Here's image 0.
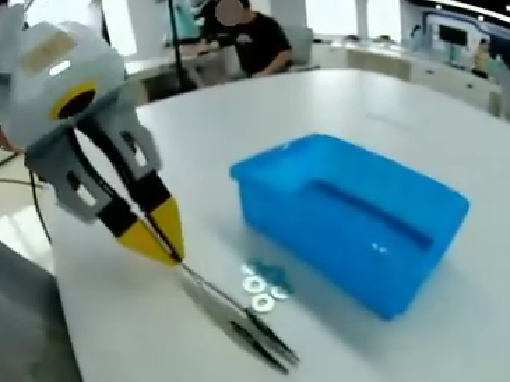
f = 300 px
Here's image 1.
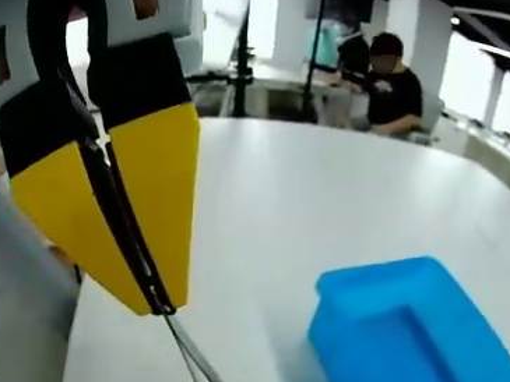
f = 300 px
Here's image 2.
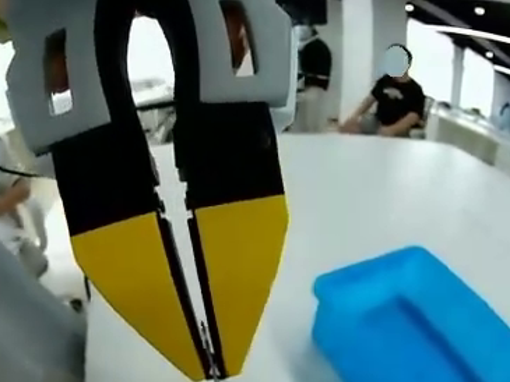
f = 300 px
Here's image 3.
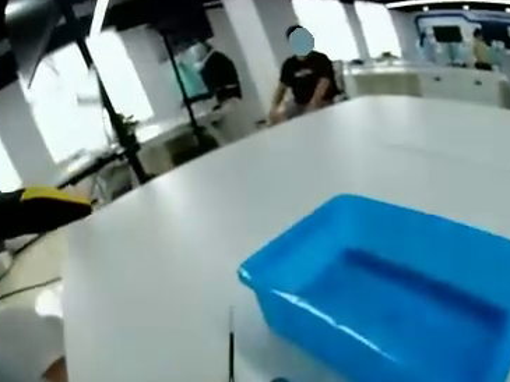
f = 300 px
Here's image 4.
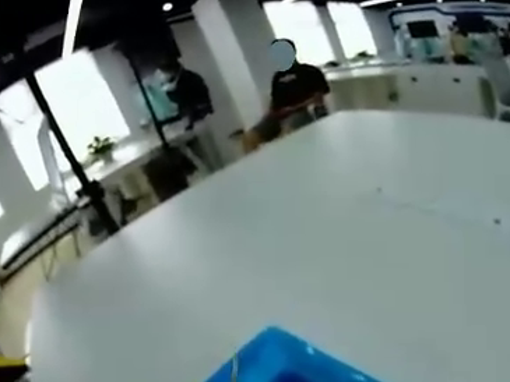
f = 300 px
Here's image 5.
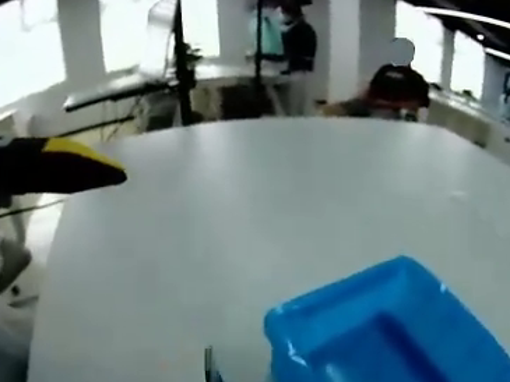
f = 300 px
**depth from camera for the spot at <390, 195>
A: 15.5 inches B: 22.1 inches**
A

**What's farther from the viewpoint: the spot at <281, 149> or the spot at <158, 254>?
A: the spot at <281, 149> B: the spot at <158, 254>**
A

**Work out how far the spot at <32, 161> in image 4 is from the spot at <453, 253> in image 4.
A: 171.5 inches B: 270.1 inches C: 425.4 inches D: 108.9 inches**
A

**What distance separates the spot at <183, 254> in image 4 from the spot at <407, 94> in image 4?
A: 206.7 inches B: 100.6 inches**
B

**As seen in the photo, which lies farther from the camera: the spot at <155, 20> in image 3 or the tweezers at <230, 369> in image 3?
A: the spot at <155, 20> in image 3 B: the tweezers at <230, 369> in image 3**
A

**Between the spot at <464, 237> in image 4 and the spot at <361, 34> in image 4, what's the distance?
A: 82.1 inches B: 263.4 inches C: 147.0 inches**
B

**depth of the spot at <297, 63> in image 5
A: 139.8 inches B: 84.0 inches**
B

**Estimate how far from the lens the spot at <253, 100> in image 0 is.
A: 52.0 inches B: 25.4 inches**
B

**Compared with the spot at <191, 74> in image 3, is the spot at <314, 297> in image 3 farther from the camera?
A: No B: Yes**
A

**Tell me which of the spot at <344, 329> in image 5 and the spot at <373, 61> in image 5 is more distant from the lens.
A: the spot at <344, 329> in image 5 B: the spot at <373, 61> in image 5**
B

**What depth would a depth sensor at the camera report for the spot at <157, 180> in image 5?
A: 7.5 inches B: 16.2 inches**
B

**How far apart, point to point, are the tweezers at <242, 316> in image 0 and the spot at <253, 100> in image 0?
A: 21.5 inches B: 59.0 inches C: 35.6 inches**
A

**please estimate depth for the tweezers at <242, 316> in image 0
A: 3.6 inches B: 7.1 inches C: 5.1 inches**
B

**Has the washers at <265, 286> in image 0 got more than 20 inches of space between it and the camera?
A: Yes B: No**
B

